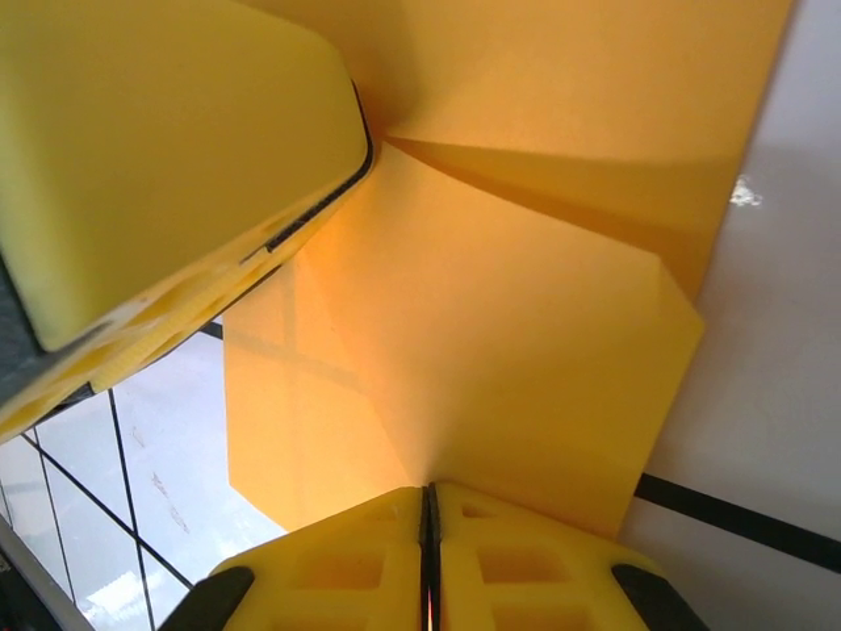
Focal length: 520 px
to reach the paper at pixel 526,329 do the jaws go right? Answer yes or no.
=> Yes
